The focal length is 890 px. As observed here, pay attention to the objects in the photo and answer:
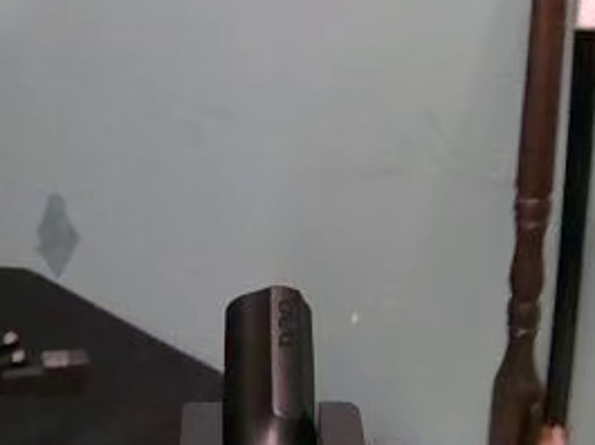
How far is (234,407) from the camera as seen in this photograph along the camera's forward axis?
0.536 ft

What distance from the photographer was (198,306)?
2.098 ft

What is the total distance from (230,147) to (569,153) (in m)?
0.323

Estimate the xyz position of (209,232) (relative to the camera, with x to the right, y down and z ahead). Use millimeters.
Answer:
(-61, 6, 611)

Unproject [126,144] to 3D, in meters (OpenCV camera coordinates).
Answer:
(-0.128, -0.058, 0.656)

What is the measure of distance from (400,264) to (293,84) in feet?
0.407

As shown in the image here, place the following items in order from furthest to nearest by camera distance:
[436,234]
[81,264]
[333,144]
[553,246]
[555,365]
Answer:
[81,264], [333,144], [436,234], [553,246], [555,365]

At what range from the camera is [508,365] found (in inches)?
13.21

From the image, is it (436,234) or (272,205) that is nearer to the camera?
(436,234)

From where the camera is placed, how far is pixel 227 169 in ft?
1.921

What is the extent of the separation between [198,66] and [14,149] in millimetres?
274

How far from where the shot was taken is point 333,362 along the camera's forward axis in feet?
1.820

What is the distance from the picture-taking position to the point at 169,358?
0.645 meters

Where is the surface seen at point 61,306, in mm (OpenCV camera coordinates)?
(-196, 70, 729)

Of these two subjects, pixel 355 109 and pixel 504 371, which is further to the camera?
pixel 355 109

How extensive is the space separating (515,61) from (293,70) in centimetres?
14.7

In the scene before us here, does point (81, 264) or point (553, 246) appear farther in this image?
point (81, 264)

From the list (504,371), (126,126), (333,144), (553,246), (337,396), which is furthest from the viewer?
(126,126)

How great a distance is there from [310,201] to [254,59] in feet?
0.309

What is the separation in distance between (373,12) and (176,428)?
28.0cm

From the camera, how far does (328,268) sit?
0.541 m

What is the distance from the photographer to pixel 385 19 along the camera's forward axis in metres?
0.470

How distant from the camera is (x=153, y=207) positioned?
651mm
